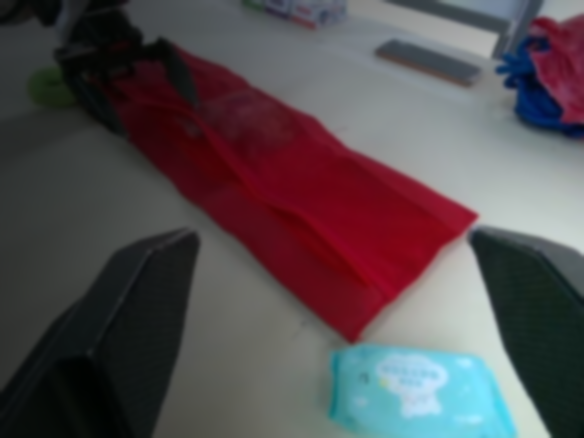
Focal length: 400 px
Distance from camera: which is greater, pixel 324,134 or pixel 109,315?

pixel 324,134

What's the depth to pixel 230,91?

roughly 446 mm

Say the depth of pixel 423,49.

roughly 629 mm

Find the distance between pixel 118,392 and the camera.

roughly 61 mm

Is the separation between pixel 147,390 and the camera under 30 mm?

no

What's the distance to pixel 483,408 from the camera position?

roughly 216 mm

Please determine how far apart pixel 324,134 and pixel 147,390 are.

roughly 369 mm

